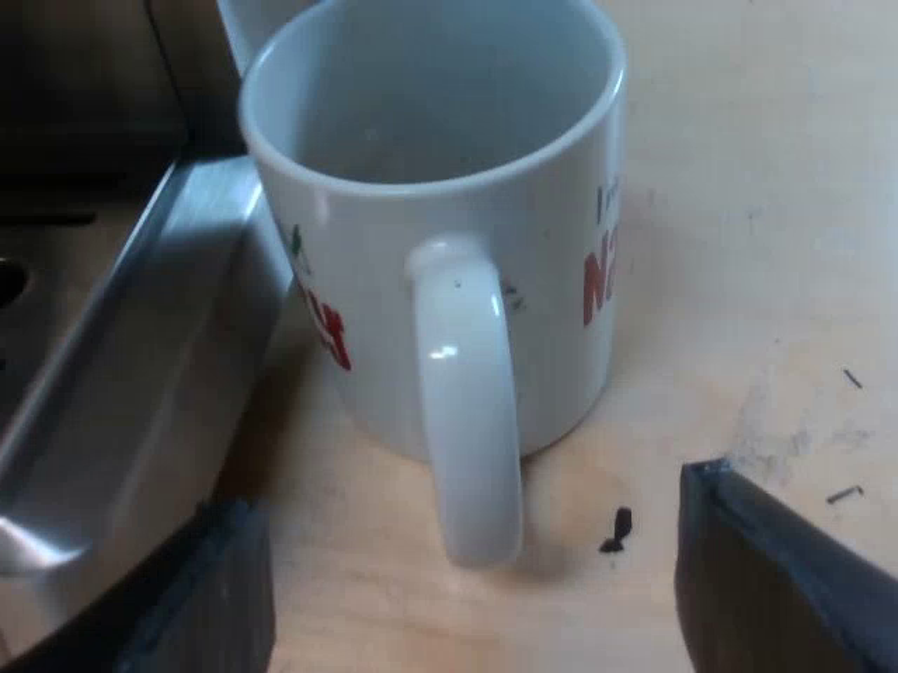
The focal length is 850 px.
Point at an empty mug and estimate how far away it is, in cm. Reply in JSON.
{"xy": [421, 168], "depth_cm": 23.9}
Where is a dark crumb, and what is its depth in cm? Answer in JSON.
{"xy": [620, 530], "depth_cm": 21.3}
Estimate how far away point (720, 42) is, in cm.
34.7
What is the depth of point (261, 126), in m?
0.18
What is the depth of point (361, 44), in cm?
20.9
